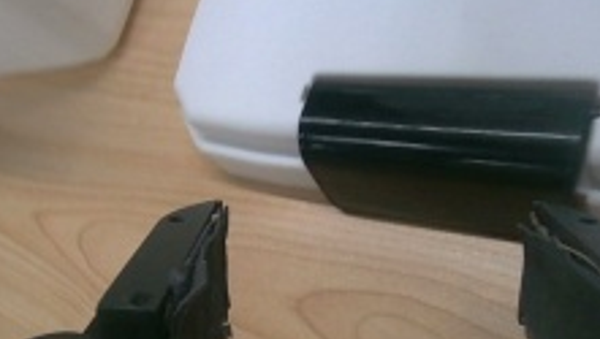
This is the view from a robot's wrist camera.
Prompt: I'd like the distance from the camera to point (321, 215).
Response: 17cm

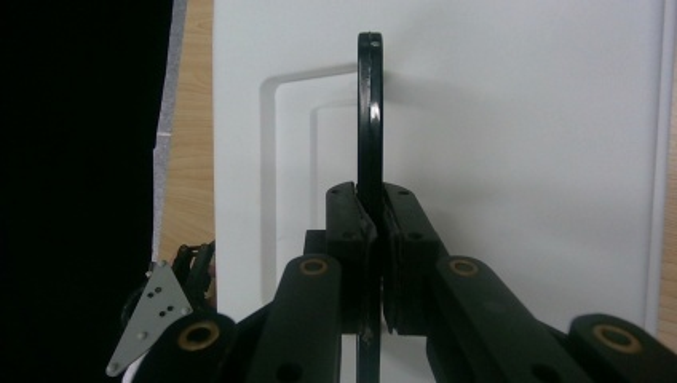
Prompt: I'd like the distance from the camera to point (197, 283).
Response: 35cm

